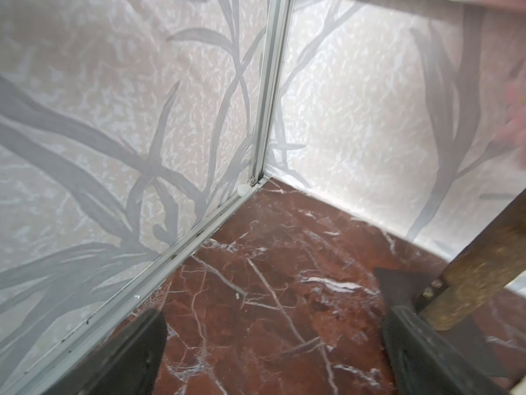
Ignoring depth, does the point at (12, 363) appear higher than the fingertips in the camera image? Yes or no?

no

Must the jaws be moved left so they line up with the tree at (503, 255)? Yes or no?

no

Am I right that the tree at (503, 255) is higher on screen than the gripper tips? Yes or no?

yes

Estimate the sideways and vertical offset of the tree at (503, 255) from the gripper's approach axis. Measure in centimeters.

25.1 cm right and 8.7 cm down

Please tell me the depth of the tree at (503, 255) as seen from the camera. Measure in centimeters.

~25.4 cm

